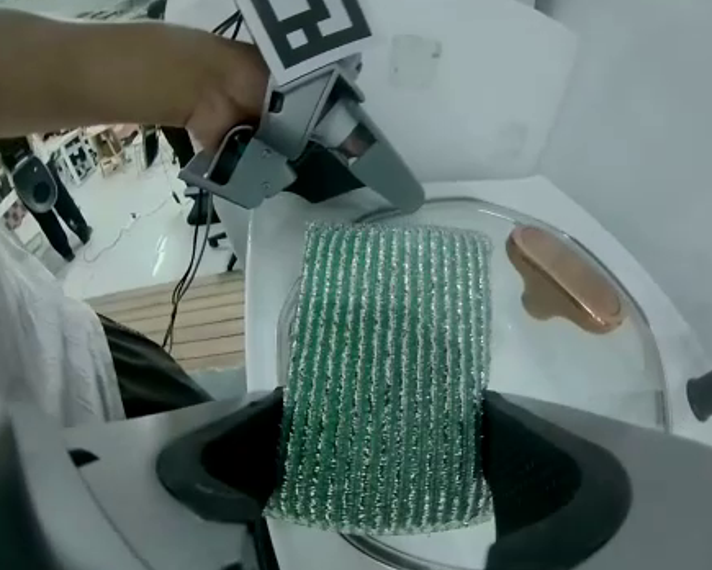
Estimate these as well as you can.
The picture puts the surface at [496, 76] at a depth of 21.7 cm.
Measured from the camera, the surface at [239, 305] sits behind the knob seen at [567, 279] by 118.0 cm.
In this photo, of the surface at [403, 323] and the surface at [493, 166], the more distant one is the surface at [493, 166].
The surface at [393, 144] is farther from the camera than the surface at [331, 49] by 18.1 cm.
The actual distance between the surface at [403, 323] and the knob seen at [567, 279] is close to 8.4 cm.
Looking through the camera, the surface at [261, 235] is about 21.7 cm away.
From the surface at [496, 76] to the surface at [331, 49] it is 26.1 cm.
